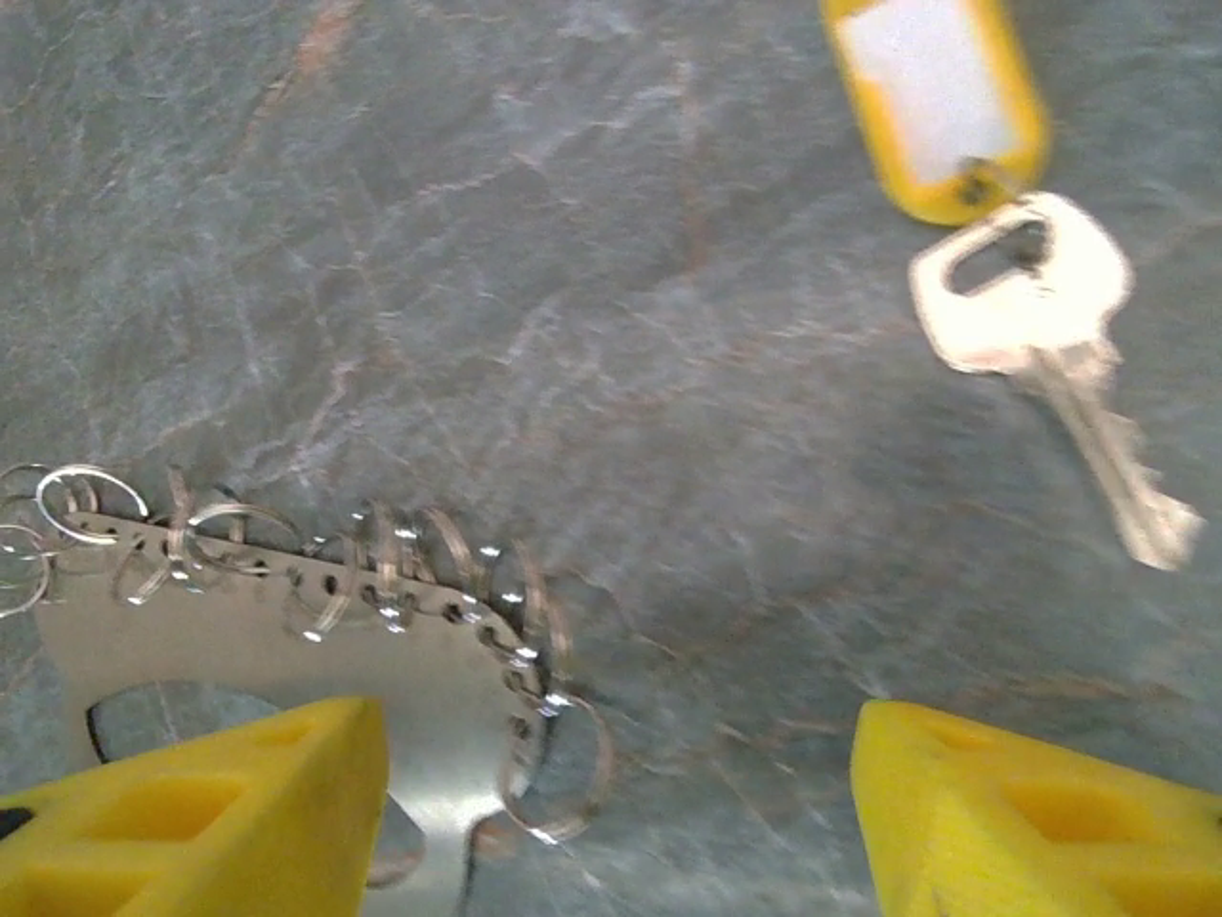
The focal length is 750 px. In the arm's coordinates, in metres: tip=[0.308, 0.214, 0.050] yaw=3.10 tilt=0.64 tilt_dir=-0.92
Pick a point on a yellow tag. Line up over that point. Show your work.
Yellow tag: at (934, 75)
Where the gripper would land: (707, 669)
Gap right in the image: about 0.036 m
Gap up in the image: about 0.091 m
Image right, in the arm's axes = (cos(yaw), sin(yaw)) = (cos(3.10), sin(3.10)) = (-0.999, 0.042)
Image up, in the arm's axes = (-sin(yaw), cos(yaw)) = (-0.042, -0.999)
Move = gap right * image right + gap up * image up = 0.036 * (-0.999, 0.042) + 0.091 * (-0.042, -0.999) = (-0.040, -0.089) m
New position = tip + move = (0.308, 0.214) + (-0.040, -0.089) = (0.268, 0.125) m
Length of the move = sqrt((-0.040)^2 + (-0.089)^2) = 0.098 m
Lined up before moving (within 0.02 m)? 0.098 >= 0.02, so no
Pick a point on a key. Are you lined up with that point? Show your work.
Key: at (1041, 325)
Where the gripper would land: (707, 669)
Gap right in the image: about 0.050 m
Gap up in the image: about 0.053 m
Image right, in the arm's axes = (cos(yaw), sin(yaw)) = (cos(3.10), sin(3.10)) = (-0.999, 0.042)
Image up, in the arm's axes = (-sin(yaw), cos(yaw)) = (-0.042, -0.999)
Move = gap right * image right + gap up * image up = 0.050 * (-0.999, 0.042) + 0.053 * (-0.042, -0.999) = (-0.052, -0.051) m
New position = tip + move = (0.308, 0.214) + (-0.052, -0.051) = (0.256, 0.163) m
Length of the move = sqrt((-0.052)^2 + (-0.051)^2) = 0.073 m
Lined up (within 0.02 m)? 0.073 >= 0.02, so no
